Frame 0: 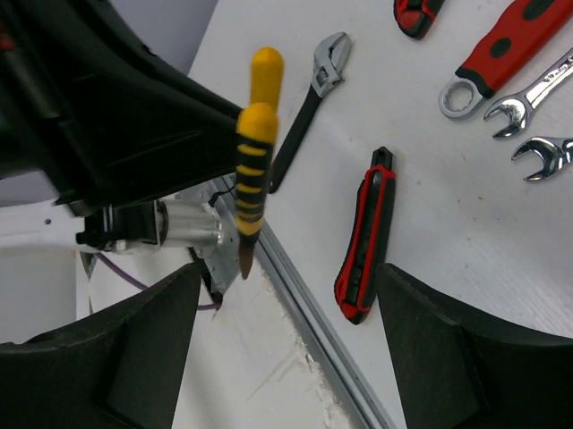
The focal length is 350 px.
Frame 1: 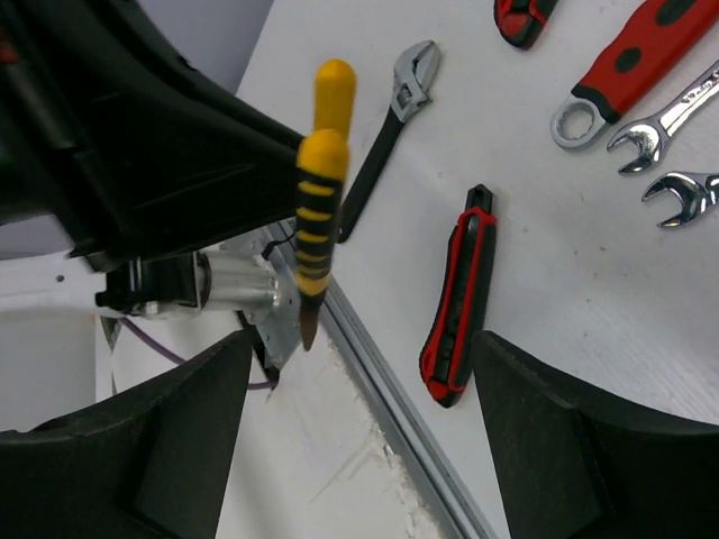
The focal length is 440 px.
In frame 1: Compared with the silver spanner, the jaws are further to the left in the image.
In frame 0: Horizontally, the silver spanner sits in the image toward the right.
